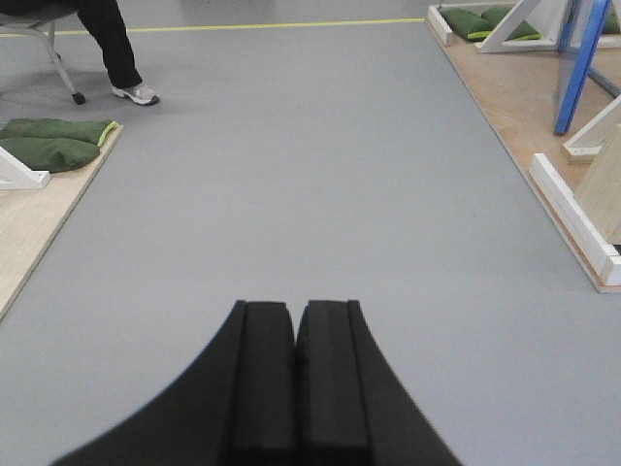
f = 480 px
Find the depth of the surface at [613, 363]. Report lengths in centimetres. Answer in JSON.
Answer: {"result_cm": 108.2}
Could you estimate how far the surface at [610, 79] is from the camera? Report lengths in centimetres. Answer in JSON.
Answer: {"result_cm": 225.1}
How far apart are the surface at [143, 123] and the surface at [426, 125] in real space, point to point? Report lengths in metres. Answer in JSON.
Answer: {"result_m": 1.238}
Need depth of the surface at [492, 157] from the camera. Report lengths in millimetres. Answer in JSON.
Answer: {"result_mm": 1787}
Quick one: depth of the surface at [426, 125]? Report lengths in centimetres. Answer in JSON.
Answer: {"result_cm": 201.5}
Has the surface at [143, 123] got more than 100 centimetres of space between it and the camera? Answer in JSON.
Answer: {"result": true}
